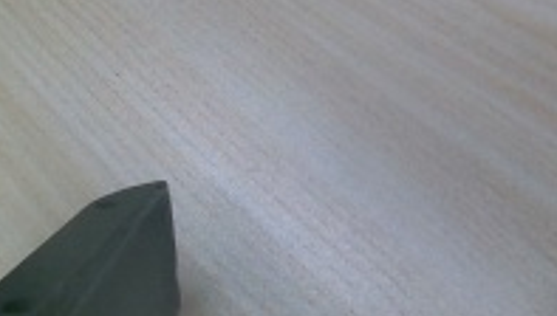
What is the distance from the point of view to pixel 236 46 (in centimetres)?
13.4

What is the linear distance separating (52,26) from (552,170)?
0.110m

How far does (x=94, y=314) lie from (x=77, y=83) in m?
0.076

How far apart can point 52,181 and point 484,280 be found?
3.22 inches

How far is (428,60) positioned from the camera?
0.125 meters

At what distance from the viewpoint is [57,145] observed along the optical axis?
127 millimetres

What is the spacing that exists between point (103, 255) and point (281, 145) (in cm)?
5.2

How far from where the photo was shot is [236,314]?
10.4 cm

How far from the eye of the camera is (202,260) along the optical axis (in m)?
0.110

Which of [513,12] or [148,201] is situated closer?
[148,201]

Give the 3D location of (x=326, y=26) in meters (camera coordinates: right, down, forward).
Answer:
(0.011, -0.028, 0.133)

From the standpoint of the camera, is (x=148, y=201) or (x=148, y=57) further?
(x=148, y=57)

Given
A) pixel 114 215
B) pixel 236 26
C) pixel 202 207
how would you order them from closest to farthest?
1. pixel 114 215
2. pixel 202 207
3. pixel 236 26

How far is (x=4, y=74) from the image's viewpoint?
0.138m

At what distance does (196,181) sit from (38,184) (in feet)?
0.099

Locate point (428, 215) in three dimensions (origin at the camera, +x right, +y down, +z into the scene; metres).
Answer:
(0.027, 0.010, 0.107)

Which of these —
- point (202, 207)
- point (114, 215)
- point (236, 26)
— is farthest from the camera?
point (236, 26)

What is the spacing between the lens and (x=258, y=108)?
125 millimetres

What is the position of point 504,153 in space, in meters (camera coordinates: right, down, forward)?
(0.043, -0.001, 0.112)

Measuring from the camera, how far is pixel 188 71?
13.2 centimetres

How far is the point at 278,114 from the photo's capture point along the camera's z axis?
0.404ft

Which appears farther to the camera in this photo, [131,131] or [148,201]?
[131,131]
